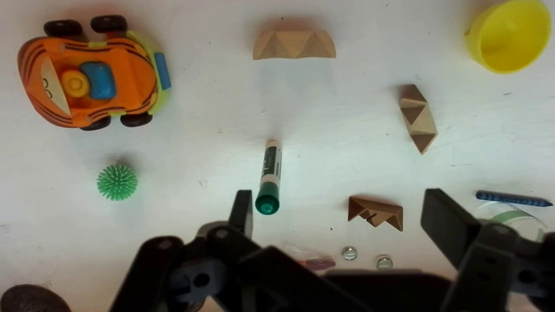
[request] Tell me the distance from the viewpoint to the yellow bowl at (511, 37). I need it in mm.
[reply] 279 mm.
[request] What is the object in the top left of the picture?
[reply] An orange toy car
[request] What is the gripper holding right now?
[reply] Nothing that can be seen
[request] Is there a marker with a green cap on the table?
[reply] Yes, there is a marker with a green cap near the middle.
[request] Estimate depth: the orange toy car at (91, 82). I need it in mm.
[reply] 261 mm.
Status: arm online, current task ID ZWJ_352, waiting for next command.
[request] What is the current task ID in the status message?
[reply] The current task ID is ZWJ_352.
